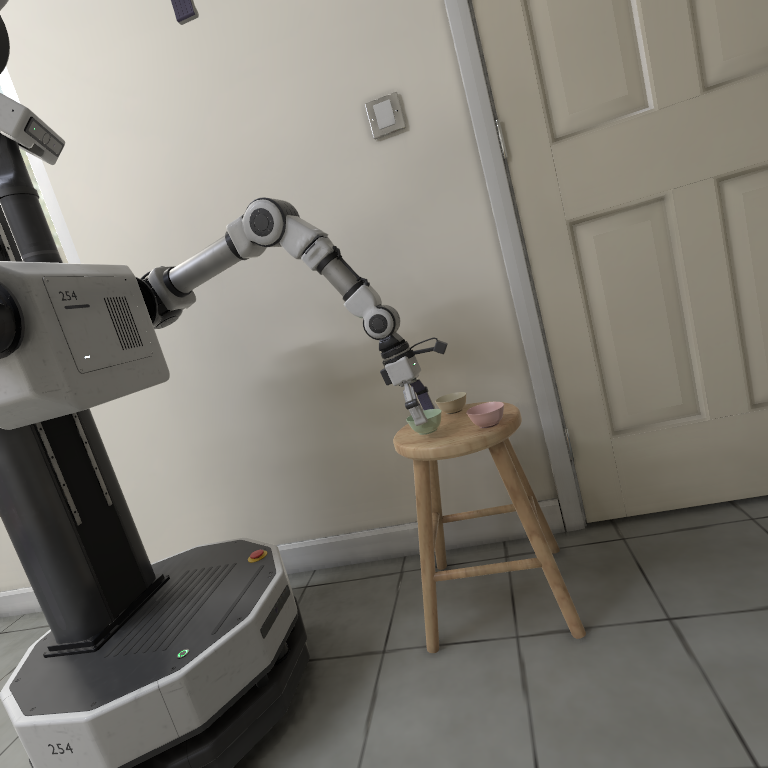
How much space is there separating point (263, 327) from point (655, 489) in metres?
1.18

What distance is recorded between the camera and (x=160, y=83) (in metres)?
1.28

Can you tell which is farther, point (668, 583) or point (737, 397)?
point (737, 397)

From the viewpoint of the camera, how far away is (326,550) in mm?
1490

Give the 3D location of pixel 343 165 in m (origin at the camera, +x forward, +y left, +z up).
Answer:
(1.239, 0.106, 0.570)

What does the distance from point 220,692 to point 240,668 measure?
4.7cm

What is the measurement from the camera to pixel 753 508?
1.21 meters

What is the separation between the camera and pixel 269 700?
906 millimetres

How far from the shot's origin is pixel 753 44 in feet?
3.40

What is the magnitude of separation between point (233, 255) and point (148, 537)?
1107 mm

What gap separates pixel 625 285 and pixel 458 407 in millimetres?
523

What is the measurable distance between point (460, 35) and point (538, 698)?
1411 mm

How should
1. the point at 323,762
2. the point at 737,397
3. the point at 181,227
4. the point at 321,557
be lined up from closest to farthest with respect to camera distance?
the point at 323,762, the point at 737,397, the point at 181,227, the point at 321,557

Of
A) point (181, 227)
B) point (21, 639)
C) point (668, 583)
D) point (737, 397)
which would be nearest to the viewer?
point (668, 583)

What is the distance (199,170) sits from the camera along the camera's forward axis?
1311 millimetres

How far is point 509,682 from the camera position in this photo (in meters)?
0.91

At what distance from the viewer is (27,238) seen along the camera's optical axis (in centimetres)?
86.2

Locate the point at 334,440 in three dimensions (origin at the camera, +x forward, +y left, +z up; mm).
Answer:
(1417, 148, -169)

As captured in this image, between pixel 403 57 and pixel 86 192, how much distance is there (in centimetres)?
97.3

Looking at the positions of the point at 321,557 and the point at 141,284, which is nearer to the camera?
the point at 141,284

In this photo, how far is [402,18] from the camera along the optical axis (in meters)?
1.14

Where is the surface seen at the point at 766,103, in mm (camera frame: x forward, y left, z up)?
(1051, -846, 620)

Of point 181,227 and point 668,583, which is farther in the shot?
point 181,227
